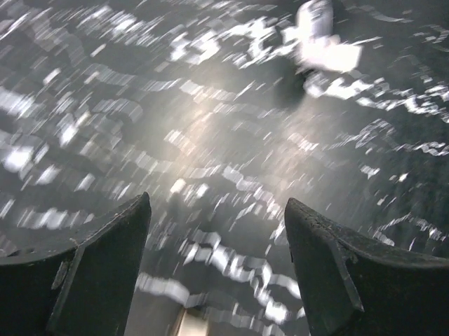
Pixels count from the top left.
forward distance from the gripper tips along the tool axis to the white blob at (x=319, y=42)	19 centimetres.
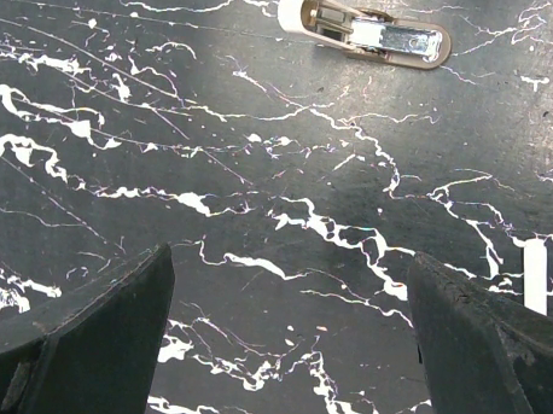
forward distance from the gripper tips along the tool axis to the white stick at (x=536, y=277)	8 centimetres.
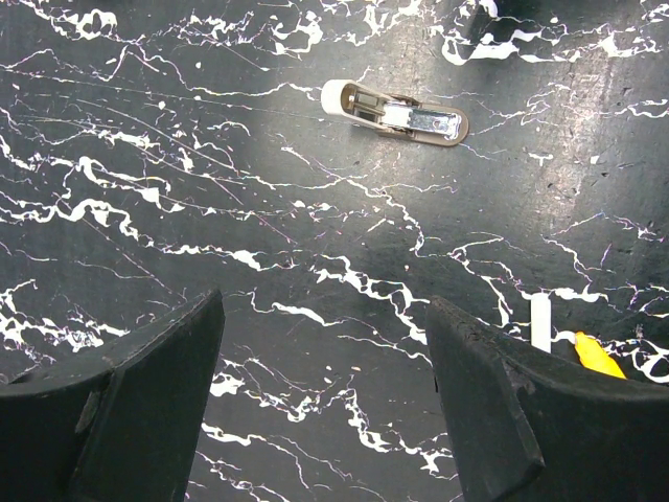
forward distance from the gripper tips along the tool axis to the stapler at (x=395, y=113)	18 centimetres.
